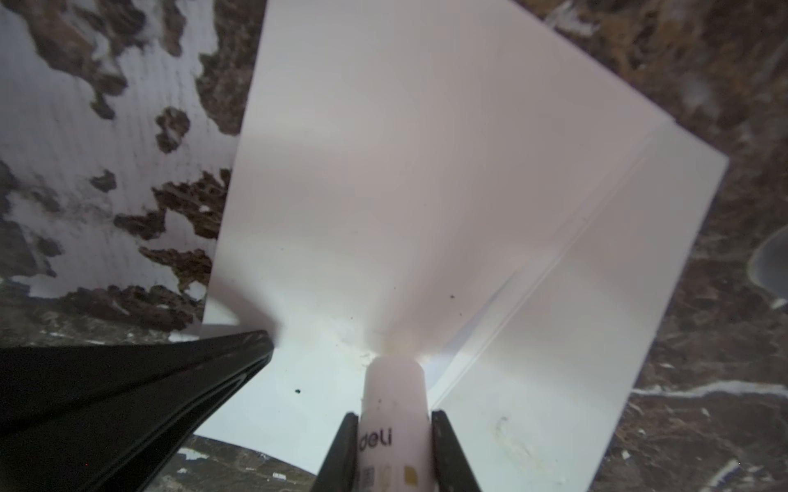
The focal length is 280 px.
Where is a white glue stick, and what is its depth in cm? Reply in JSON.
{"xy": [395, 429], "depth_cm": 7.9}
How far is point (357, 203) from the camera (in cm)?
9.2
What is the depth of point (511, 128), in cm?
8.1
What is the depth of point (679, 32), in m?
0.070
